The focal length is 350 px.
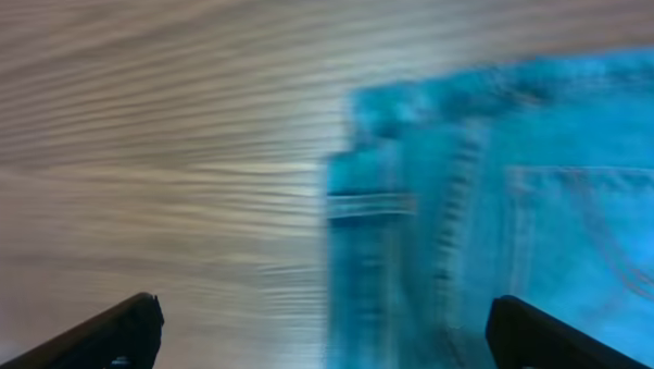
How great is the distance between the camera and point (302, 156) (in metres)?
0.24

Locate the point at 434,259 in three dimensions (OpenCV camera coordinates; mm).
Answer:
(70, 49, 230)

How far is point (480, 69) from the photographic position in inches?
8.43

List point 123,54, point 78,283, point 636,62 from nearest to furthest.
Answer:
point 636,62 < point 123,54 < point 78,283

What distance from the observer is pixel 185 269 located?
0.27 m

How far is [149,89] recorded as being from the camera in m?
0.26

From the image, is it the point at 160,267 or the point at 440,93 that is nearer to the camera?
the point at 440,93

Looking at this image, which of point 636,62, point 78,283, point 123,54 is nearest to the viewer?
point 636,62

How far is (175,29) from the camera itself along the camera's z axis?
0.25 m

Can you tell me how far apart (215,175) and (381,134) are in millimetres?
123

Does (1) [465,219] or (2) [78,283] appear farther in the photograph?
(2) [78,283]

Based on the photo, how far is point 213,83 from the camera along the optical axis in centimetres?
25.0

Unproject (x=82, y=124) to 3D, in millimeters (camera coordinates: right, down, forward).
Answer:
(-195, -48, 276)

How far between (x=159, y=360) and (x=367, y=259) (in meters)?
0.19

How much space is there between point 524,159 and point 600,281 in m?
0.09

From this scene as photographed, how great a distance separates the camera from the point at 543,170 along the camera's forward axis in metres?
0.21

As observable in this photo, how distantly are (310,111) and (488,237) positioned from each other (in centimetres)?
14.1

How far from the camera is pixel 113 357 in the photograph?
75mm

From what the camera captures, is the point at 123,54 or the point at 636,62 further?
the point at 123,54

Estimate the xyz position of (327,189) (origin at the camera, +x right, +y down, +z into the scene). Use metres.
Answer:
(0.000, 0.004, 0.241)

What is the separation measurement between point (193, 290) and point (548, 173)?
0.845ft

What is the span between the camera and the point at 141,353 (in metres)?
0.09

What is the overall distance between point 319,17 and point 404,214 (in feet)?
0.46
